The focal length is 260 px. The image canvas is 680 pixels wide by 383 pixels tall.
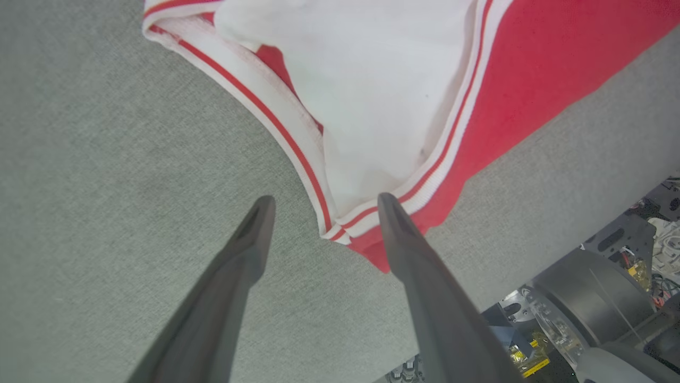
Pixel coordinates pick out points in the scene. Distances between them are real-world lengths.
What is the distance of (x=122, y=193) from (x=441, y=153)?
0.624 feet

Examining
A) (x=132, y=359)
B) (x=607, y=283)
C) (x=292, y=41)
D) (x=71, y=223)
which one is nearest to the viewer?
(x=292, y=41)

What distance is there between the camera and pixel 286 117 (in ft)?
0.47

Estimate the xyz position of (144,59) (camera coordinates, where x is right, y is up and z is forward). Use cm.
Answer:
(-10.6, 6.6, 13.7)

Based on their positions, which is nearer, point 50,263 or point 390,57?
point 390,57

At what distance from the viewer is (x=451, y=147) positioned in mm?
147

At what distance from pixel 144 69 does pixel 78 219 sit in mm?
104

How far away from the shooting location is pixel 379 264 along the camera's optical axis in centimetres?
17.6

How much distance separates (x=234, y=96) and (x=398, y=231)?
0.376 ft

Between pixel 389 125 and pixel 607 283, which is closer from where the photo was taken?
pixel 389 125

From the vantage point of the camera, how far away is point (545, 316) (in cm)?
41.9

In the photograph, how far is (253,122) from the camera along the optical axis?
14.7cm

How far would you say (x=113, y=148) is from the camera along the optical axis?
14.6 centimetres

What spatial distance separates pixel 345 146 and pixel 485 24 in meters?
0.10

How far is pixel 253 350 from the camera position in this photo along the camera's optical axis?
0.19 m

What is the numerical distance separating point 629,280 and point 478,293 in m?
0.31

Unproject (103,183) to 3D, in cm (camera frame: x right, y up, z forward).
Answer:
(-14.1, -0.1, 15.1)

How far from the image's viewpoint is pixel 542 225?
0.19 meters

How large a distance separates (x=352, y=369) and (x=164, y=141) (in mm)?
221

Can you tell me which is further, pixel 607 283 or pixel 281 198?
pixel 607 283

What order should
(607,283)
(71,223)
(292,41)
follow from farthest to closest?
(607,283), (71,223), (292,41)

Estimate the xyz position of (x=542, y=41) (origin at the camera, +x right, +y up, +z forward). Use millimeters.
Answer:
(114, 79, 142)

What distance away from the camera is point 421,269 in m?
0.07
